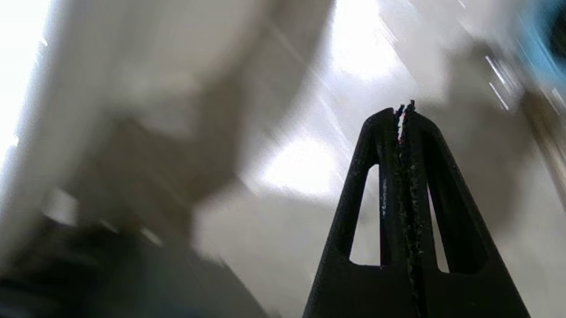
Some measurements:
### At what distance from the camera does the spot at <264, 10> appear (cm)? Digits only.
54.9

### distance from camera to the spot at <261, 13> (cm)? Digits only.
55.0

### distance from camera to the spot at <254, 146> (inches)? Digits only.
23.0

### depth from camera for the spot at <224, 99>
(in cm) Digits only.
58.6

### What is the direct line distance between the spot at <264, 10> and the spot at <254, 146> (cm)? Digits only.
15.8

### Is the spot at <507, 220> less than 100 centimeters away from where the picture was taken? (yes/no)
Yes

